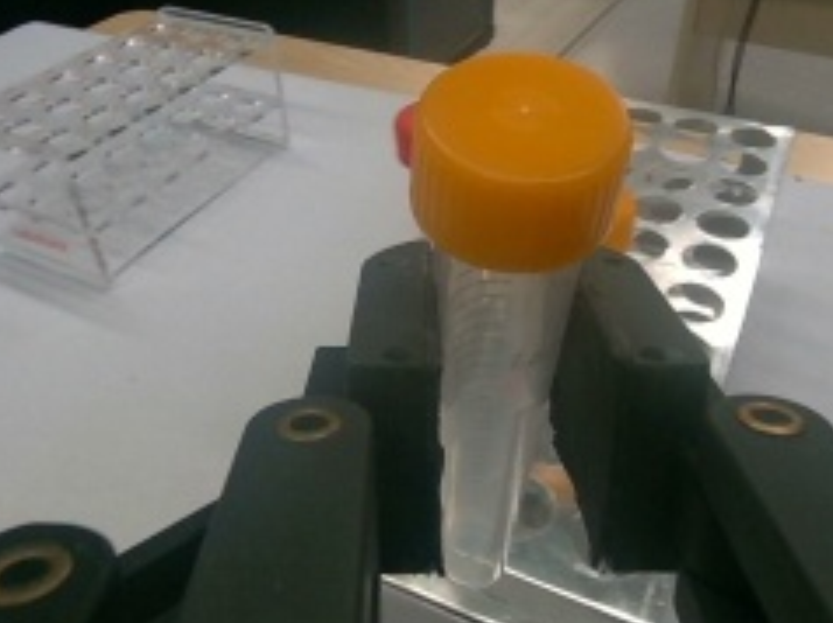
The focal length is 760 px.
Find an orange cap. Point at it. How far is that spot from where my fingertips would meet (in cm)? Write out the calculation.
Where the fingertips would meet: at (500, 359), depth ≈ 11.2 cm
Orange cap: at (519, 148), depth ≈ 6.5 cm
Forward = object depth - fingertip depth = 6.5 - 11.2 = -4.7 cm
Right of the fingertips ≈ -0.2 cm
Down from the fingertips ≈ -2.1 cm
Distance = √(forward² + right² + down²) = √((-4.7)² + (-0.2)² + (-2.1)²) = 5.2 cm
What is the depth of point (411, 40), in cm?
174.4
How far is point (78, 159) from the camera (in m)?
0.326
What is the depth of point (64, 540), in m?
0.061
